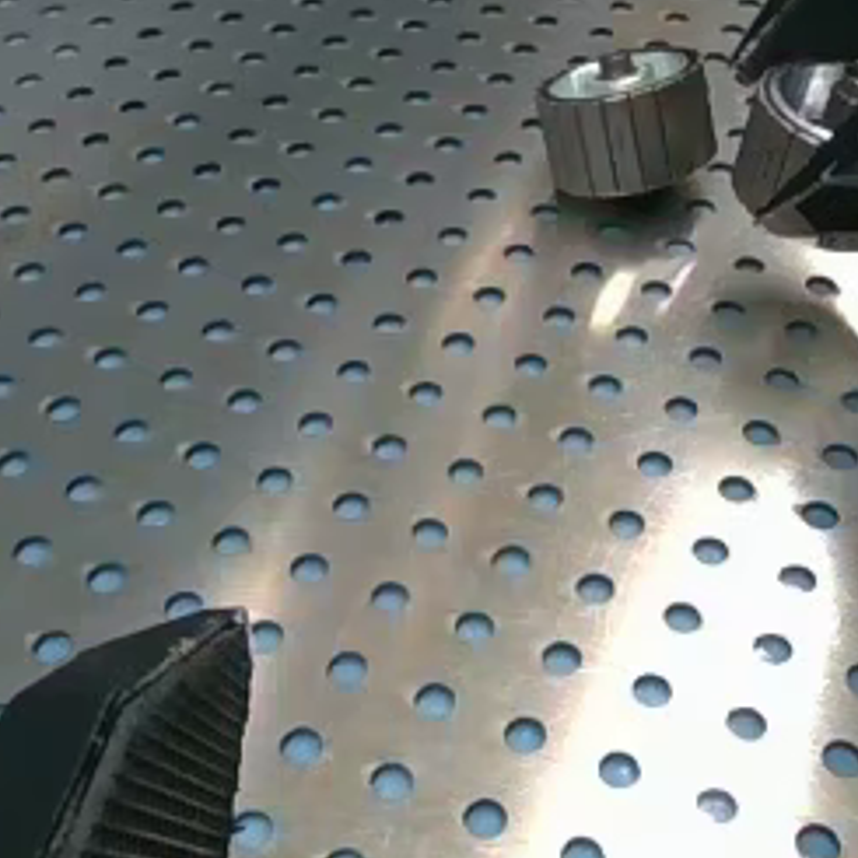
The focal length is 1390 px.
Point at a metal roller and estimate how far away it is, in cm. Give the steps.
Position in the image: (628, 110)
Edges: (548, 140), (708, 105)
Apparent size = sqrt((708 - 548)^2 + (140 - 105)^2) = 164 px
True size: about 3.3 cm
Distance from the camera = focal length * true size / apparent size = 1390 * 3.3 / 164 = 28.0 cm
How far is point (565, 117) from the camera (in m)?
0.273
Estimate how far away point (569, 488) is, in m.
0.236
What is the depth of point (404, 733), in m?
0.203
